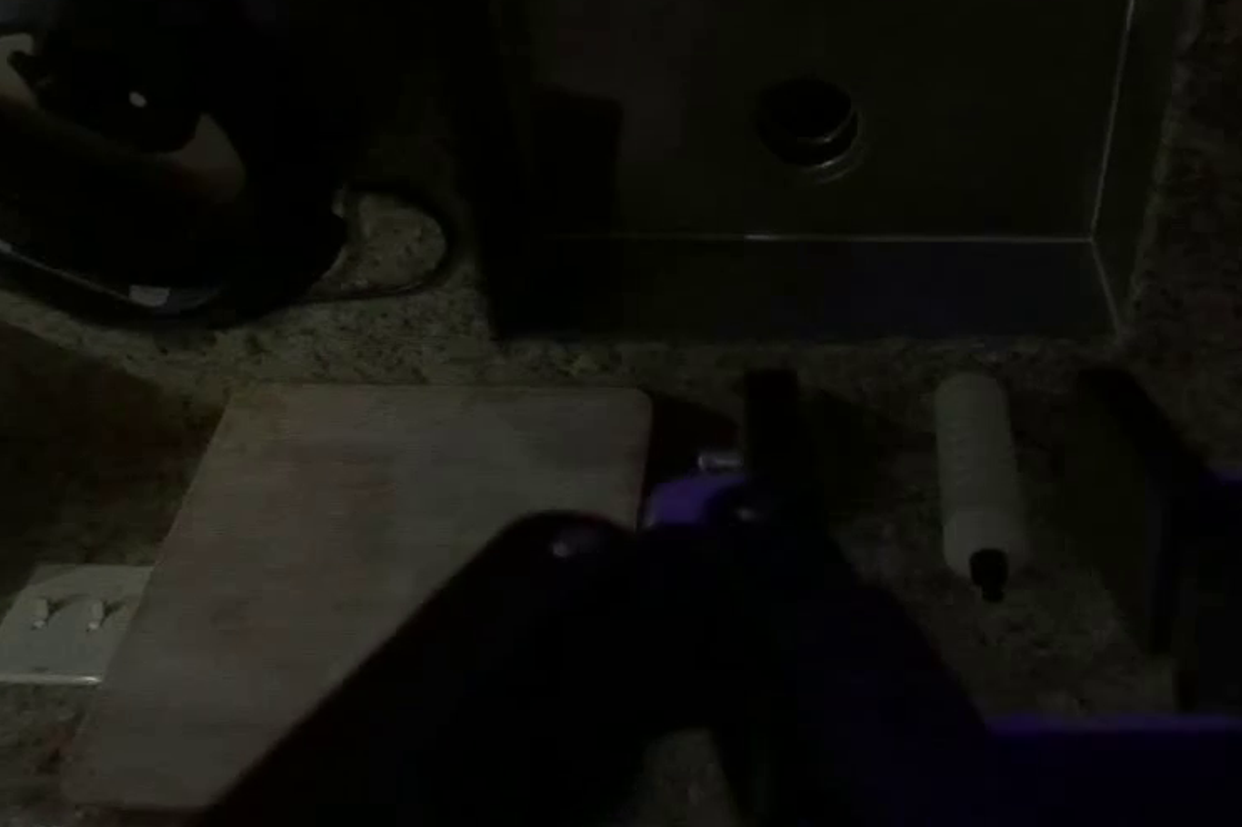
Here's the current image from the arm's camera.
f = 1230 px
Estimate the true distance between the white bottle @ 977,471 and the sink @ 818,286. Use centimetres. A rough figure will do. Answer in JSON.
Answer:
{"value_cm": 23}
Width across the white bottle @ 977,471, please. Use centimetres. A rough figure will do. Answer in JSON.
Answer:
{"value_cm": 6}
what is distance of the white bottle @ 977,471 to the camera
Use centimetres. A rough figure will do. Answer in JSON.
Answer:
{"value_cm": 94}
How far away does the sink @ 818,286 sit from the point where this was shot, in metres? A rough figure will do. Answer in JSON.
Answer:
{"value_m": 1.09}
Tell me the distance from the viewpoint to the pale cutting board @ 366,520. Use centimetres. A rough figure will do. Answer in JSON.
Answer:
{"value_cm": 99}
